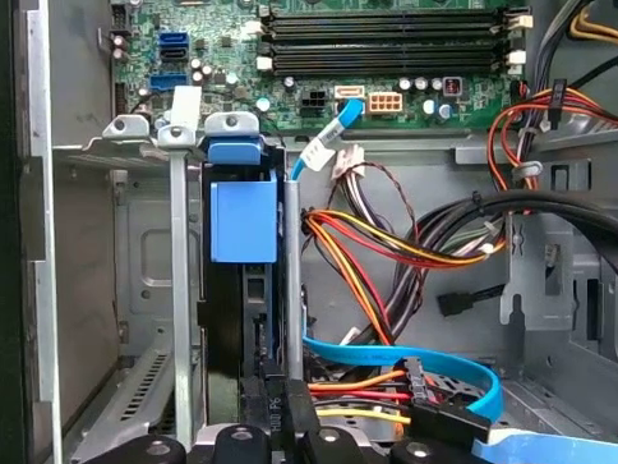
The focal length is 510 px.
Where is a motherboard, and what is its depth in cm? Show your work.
Position in the image: (298, 4)
Edges: (113, 14), (524, 14)
Size in the image = 524 − 113 = 411 px
True size ≈ 23.7 cm
Depth = focal length × true size ÷ size in the image = 510 × 23.7 ÷ 411 = 29.4 cm
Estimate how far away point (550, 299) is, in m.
0.261
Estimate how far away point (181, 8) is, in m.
0.302
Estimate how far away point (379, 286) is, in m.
0.307
